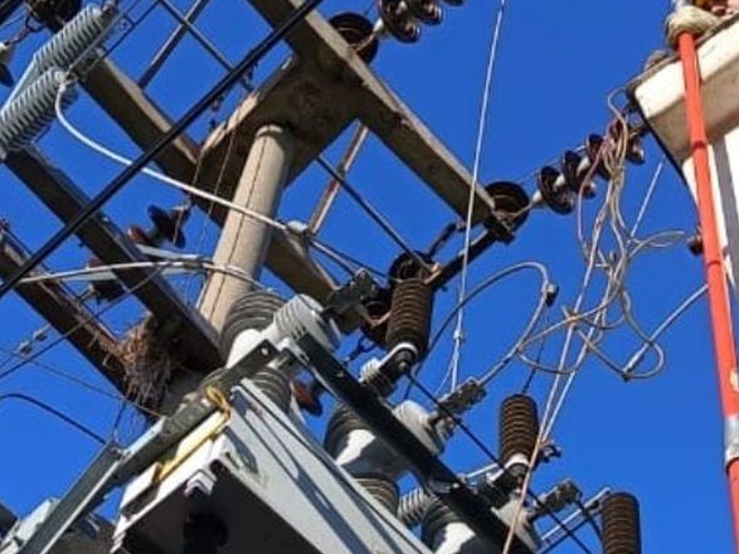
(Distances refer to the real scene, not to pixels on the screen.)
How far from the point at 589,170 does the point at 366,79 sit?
4.69 m

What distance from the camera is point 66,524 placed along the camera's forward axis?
17.6ft

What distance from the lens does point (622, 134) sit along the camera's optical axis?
449 centimetres

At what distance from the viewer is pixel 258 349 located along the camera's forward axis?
5548mm

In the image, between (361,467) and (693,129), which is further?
(361,467)

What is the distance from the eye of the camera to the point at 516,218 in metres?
9.32

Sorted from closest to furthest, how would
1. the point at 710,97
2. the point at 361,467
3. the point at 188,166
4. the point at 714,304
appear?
the point at 714,304, the point at 710,97, the point at 361,467, the point at 188,166

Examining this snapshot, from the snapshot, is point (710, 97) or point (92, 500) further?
point (92, 500)

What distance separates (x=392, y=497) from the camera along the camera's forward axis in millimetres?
6541

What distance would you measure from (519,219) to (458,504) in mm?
3492

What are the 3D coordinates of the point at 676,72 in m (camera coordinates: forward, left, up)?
(3.98, -0.73, 0.48)

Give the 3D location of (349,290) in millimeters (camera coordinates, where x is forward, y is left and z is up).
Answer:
(7443, 88, -59)

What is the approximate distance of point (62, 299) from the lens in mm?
8148

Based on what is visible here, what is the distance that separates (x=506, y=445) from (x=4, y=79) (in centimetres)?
352

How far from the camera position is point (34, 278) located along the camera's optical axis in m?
7.96

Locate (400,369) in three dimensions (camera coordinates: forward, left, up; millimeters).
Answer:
(6104, -114, -335)

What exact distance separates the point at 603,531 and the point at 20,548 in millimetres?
2290

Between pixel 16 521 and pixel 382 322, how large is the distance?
295cm

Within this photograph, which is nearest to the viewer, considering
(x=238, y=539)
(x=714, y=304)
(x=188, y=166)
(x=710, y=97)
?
(x=714, y=304)

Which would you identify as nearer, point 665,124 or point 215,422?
point 665,124

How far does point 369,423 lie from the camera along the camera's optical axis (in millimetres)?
5915

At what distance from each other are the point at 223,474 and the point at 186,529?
0.25m

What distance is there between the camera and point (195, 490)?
4.82 meters
